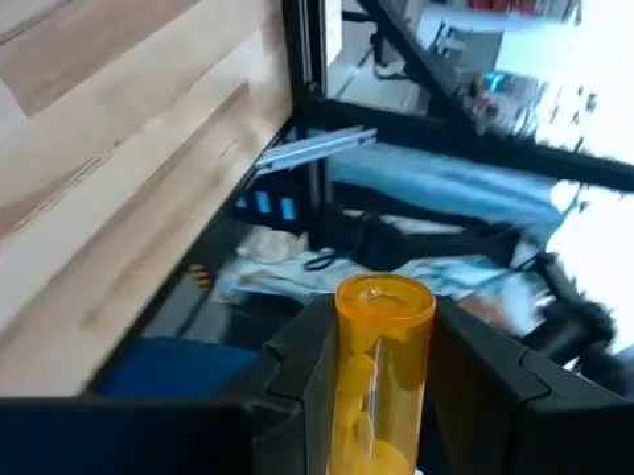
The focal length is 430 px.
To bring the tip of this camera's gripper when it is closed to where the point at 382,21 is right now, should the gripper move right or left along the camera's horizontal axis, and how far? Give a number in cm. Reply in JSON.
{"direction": "right", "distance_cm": 4.8}

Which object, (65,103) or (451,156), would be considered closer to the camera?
(65,103)

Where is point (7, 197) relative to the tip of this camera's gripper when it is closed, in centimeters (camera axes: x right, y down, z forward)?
(-18.4, -4.2, 13.3)

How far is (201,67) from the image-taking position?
363 millimetres

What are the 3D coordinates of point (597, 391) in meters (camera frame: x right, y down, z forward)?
(0.041, 0.023, 0.059)

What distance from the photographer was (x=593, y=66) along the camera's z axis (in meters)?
3.47

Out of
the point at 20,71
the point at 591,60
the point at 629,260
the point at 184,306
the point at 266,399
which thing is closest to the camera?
the point at 266,399

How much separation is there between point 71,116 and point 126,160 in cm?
5.3

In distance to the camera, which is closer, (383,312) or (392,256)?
(383,312)

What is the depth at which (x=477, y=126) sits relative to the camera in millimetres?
471

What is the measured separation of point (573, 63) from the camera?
356.5 centimetres

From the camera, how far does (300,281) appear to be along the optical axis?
2.61 metres

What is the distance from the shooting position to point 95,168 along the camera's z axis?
0.29 meters

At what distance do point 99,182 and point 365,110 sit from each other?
32.5cm

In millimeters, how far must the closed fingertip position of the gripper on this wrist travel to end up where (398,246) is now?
603

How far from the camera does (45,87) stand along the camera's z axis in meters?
0.24

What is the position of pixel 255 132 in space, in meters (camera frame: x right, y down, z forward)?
(-0.067, -0.116, 0.480)

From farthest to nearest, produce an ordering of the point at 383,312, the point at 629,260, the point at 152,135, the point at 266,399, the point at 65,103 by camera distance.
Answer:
the point at 629,260
the point at 152,135
the point at 65,103
the point at 383,312
the point at 266,399

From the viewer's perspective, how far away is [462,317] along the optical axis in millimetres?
88

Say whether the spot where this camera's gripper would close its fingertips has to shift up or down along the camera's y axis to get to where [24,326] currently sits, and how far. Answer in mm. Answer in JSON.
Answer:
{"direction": "down", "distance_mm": 34}

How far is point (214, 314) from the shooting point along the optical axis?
7.830 feet

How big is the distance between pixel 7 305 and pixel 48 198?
0.215ft

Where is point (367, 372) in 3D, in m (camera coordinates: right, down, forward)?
(0.011, 0.029, 0.091)

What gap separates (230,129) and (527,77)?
4.22 m

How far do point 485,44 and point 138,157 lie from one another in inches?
177.58

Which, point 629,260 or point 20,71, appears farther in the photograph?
point 629,260

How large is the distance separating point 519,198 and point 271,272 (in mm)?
1709
